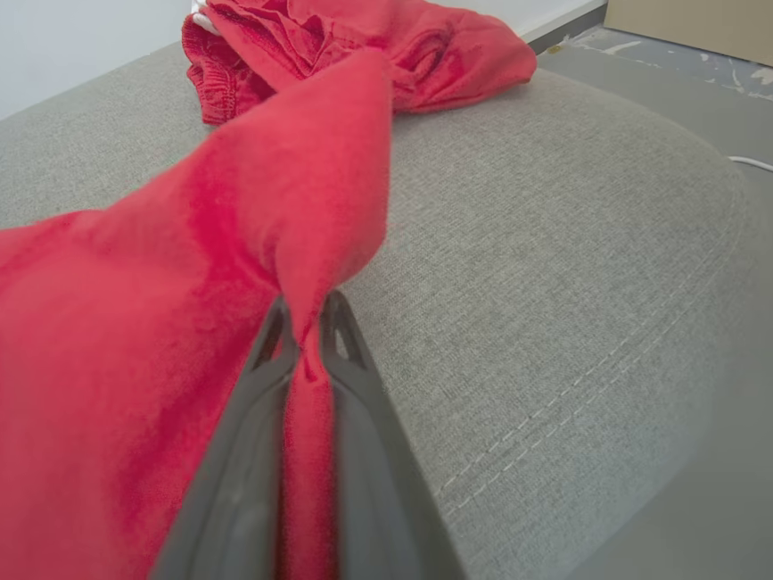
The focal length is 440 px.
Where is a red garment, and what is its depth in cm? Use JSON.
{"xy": [294, 20], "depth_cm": 23.2}
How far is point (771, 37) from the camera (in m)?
0.694
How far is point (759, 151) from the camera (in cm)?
57.9
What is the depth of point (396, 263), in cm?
18.7
